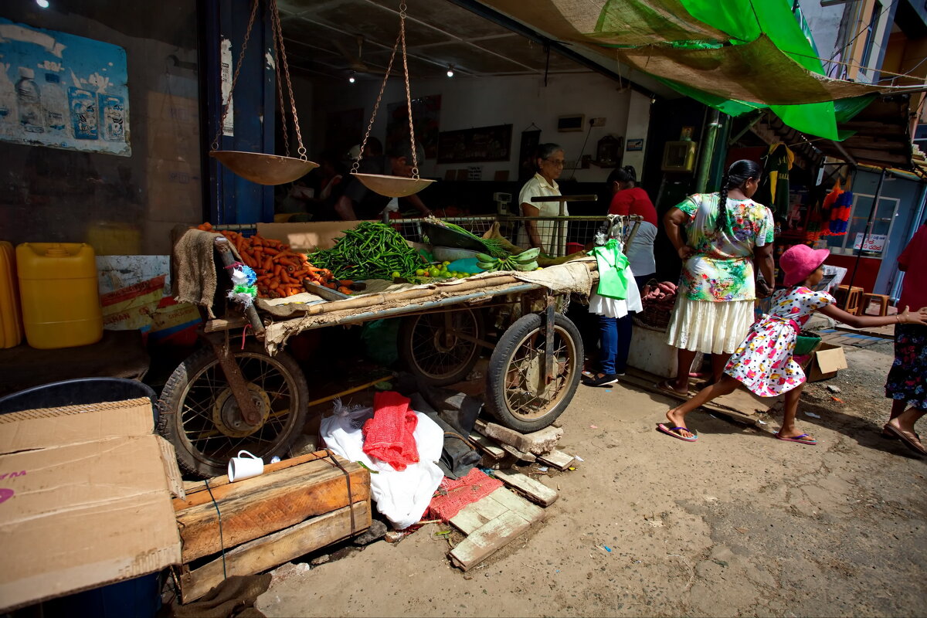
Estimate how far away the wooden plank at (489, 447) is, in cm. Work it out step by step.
Opposite edges: (469, 434), (504, 457)
Physical size ≈ 29.9 cm
Apparent size = √((504 − 469)² + (457 − 434)²) = 42 px
Focal length ≈ 470 px
Distance = focal length × physical size ÷ apparent size = 470 × 29.9 ÷ 42 = 334.6 cm
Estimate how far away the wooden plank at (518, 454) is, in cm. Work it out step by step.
Opposite edges: (499, 445), (536, 458)
Physical size ≈ 26.8 cm
Apparent size = √((536 − 499)² + (458 − 445)²) = 39 px
Distance = focal length × physical size ÷ apparent size = 470 × 26.8 ÷ 39 = 323.0 cm
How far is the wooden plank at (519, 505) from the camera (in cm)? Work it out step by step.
Opposite edges: (494, 490), (541, 518)
Physical size ≈ 33.4 cm
Apparent size = √((541 − 494)² + (518 − 490)²) = 55 px
Distance = focal length × physical size ÷ apparent size = 470 × 33.4 ÷ 55 = 285.4 cm
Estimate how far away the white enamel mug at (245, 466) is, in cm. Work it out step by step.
Opposite edges: (227, 466), (263, 466)
Physical size ≈ 18.7 cm
Apparent size = 263 − 227 = 36 px
Distance = focal length × physical size ÷ apparent size = 470 × 18.7 ÷ 36 = 244.1 cm
